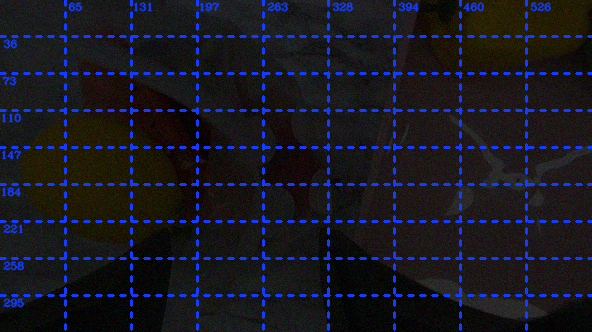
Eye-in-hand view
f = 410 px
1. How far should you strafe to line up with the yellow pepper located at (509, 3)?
About 0.146 meters right, I think.
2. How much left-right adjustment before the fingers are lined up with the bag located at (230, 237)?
About 0.011 meters left.
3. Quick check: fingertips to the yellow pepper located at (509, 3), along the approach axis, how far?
Around 0.145 meters forward.
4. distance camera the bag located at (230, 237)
I'd estimate 0.210 meters.
